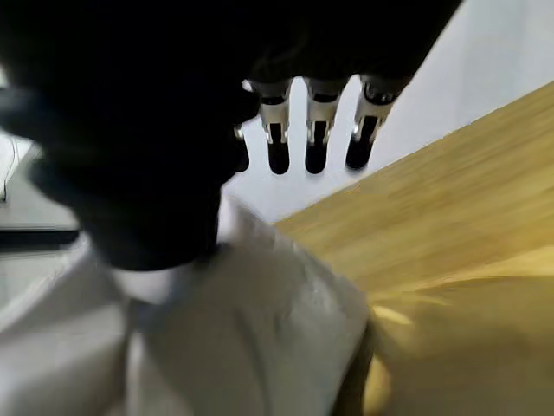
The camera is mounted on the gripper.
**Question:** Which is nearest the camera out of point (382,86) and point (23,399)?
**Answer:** point (23,399)

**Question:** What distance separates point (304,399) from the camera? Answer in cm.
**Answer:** 6.7

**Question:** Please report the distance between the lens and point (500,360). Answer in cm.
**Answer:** 9.4

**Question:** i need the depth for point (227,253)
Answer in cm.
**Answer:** 7.6

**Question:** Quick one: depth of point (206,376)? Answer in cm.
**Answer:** 7.2

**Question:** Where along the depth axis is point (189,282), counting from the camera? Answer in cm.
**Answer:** 6.6

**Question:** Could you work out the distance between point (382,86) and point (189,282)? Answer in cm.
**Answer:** 8.8

